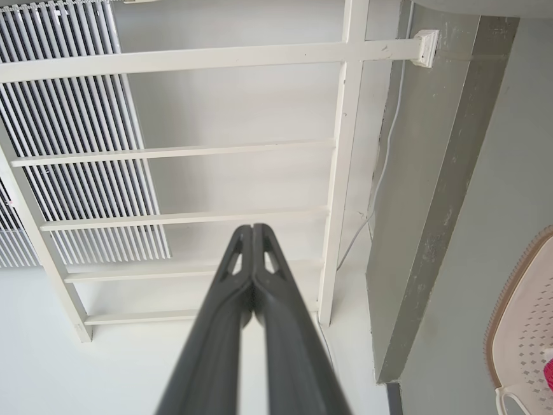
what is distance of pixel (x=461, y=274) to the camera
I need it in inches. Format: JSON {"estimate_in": 30.1}
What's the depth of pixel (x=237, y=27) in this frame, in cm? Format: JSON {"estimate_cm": 85.1}
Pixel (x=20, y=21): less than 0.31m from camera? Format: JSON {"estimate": false}
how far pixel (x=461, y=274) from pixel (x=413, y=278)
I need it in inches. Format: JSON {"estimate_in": 4.6}
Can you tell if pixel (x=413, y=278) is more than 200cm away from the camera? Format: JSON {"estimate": false}
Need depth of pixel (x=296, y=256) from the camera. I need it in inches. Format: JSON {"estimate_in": 48.3}
